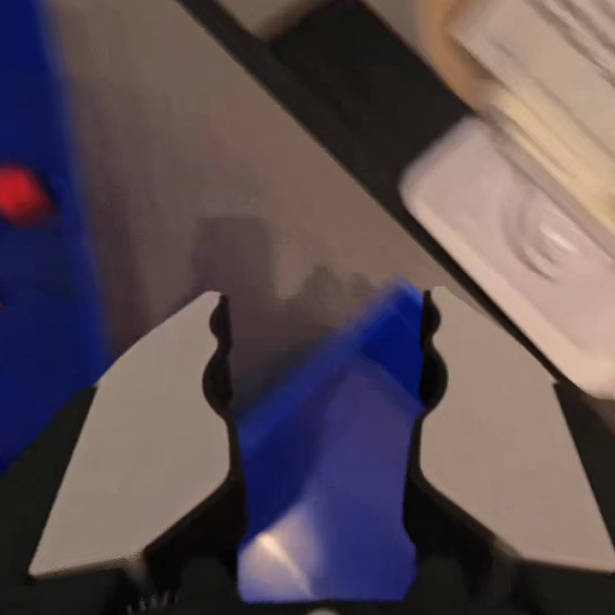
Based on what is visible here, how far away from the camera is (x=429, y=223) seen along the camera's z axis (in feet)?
1.126

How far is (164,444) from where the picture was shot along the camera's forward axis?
8.0 centimetres

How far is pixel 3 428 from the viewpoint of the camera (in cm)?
28.0

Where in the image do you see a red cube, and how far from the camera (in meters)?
[11, 192], 0.283 meters

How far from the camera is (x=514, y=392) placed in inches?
3.46

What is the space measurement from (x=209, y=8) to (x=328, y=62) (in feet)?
0.324

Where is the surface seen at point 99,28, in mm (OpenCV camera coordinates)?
(-150, -202, 347)

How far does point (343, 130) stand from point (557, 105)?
7.13 inches

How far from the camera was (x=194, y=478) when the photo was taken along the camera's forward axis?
0.241 ft

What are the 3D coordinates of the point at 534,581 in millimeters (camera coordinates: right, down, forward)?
(30, 36, 57)

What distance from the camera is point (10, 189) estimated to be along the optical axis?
283mm

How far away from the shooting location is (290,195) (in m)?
0.339

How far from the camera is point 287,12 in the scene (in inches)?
14.57
